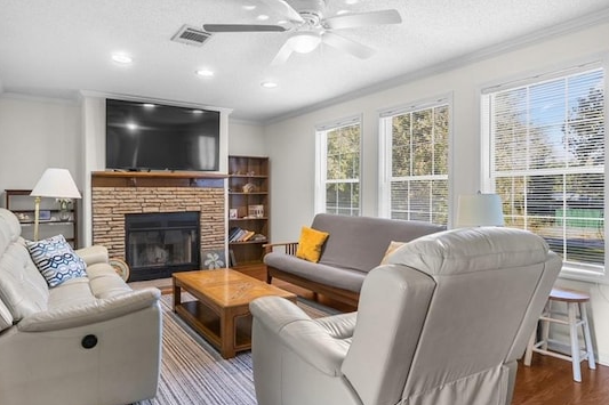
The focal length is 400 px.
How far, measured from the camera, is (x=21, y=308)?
188 centimetres

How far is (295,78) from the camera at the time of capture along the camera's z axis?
4412 millimetres

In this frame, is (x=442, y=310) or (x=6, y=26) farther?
(x=6, y=26)

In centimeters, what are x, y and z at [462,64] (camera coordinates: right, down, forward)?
(148, -130, 383)

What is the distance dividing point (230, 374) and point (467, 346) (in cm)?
166

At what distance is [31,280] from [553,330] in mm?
3832

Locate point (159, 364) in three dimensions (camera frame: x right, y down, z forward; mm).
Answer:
(-797, 890, 2158)

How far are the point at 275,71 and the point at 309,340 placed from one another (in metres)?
3.21

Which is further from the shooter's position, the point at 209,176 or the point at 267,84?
the point at 209,176

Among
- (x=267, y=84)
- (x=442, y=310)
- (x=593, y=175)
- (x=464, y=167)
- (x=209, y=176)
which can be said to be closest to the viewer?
(x=442, y=310)

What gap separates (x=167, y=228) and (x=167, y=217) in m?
0.16

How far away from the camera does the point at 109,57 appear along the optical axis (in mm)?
3639

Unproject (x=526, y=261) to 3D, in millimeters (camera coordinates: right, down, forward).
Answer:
(808, 217, 1496)

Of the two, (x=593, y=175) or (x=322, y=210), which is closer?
(x=593, y=175)

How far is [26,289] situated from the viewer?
7.39ft

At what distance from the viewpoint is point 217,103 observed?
18.3ft

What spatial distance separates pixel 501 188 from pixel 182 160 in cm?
395

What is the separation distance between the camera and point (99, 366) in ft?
6.47

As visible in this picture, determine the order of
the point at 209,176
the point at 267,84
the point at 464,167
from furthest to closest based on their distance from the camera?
the point at 209,176, the point at 267,84, the point at 464,167

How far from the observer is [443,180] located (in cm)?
415

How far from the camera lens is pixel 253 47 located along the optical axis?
345cm

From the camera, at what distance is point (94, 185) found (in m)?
4.97

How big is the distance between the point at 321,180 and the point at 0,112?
168 inches
